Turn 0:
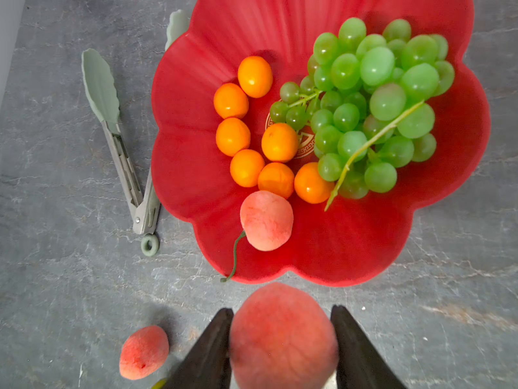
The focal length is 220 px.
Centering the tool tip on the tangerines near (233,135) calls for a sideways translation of 41 millimeters left.
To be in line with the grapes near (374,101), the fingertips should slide 54 millimeters right.
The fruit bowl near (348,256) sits 73 millimeters from the gripper's fingertips.
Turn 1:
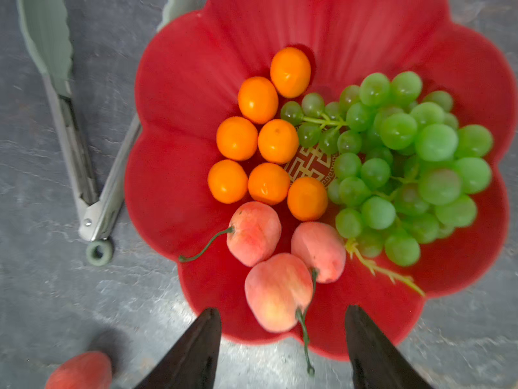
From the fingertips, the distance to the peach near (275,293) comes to 33 millimeters.
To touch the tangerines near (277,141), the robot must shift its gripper 1 millimeter left, 46 millimeters up and 101 millimeters forward.
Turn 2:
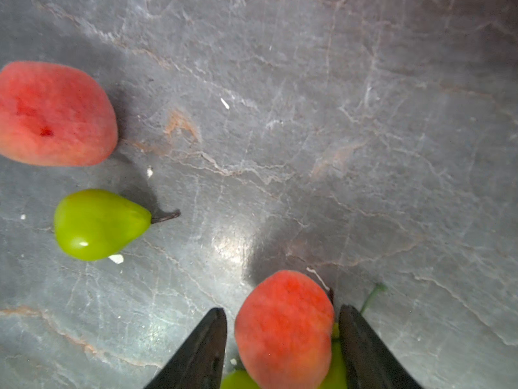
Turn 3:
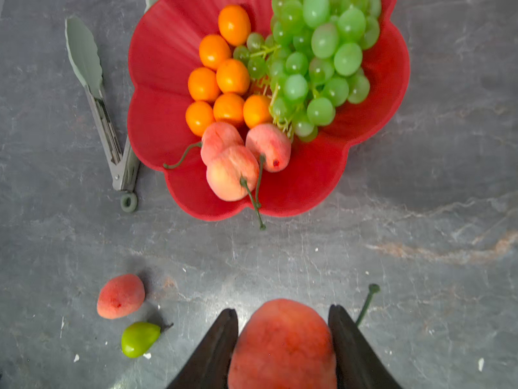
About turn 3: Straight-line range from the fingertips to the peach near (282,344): 22 millimeters.
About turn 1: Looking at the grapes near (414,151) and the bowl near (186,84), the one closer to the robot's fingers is the grapes.
